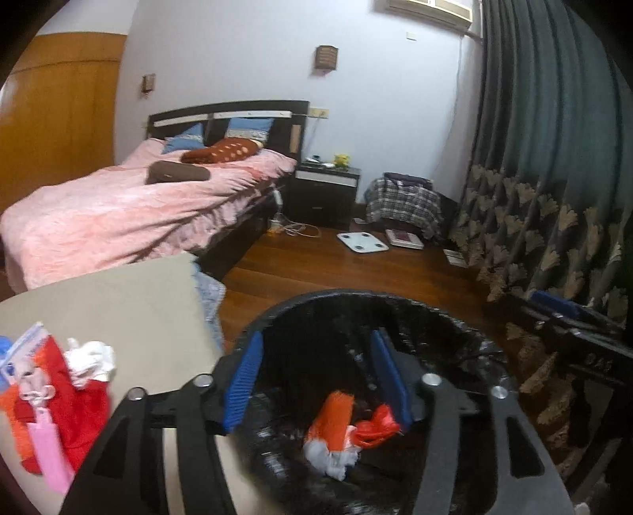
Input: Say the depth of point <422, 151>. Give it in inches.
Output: It's roughly 70.2 inches from the lens.
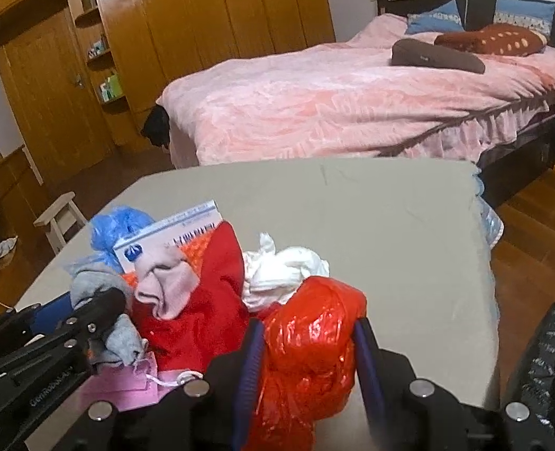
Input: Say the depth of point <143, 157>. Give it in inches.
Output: It's roughly 109.3 inches from the lens.
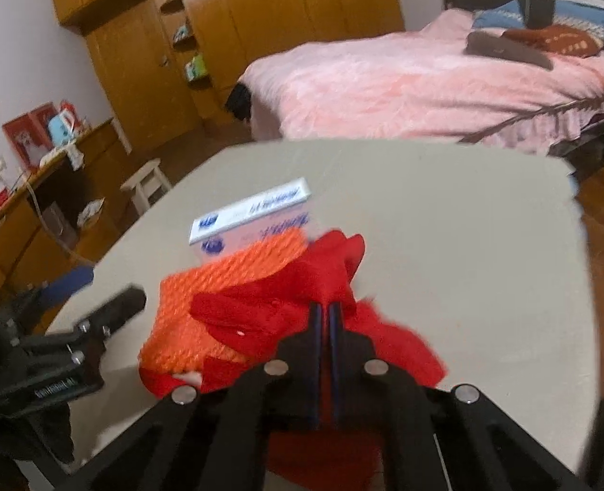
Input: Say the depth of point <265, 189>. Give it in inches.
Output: It's roughly 14.2 inches from the lens.
